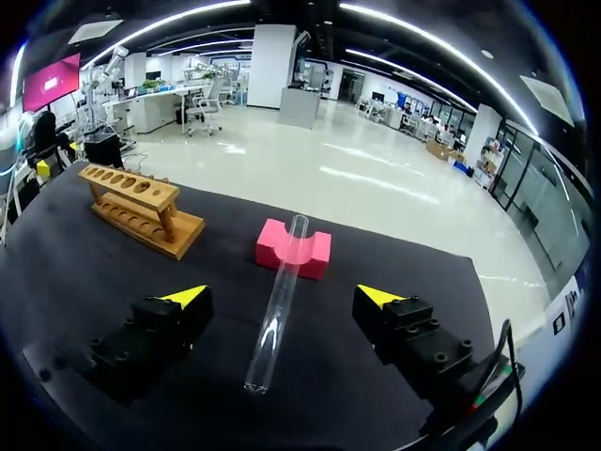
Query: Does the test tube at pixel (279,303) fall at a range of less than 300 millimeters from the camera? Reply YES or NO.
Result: YES
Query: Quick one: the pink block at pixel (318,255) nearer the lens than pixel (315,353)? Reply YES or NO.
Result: NO
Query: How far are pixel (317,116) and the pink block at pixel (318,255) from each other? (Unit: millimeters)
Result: about 4636 millimeters
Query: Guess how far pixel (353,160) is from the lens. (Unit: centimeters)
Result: about 274.2 centimeters
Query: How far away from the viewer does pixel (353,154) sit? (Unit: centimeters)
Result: about 290.6 centimeters
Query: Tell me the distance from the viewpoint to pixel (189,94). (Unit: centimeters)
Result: about 262.1 centimeters
